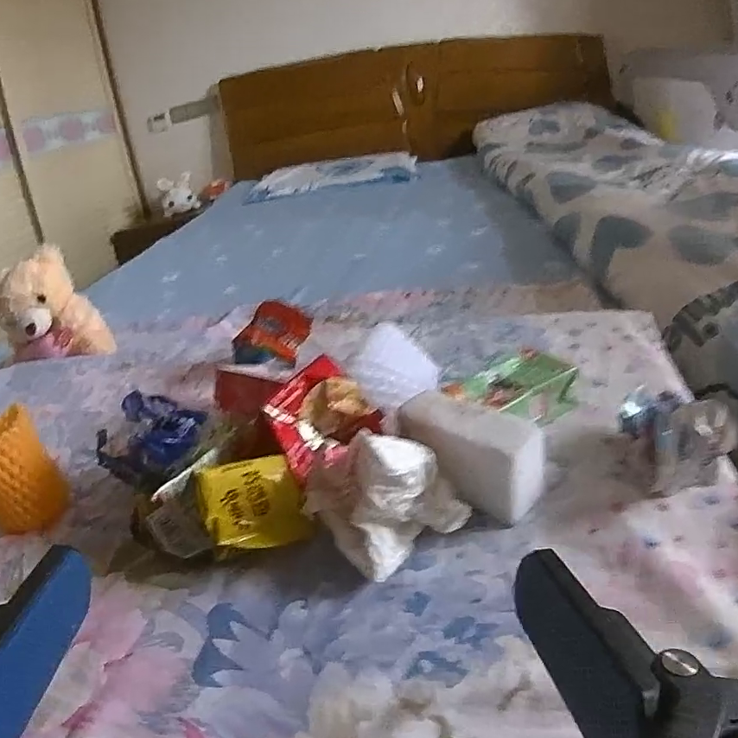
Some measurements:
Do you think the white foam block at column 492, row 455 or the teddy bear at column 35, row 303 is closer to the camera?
the white foam block
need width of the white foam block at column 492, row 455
42 mm
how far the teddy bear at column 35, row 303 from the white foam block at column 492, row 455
600 mm
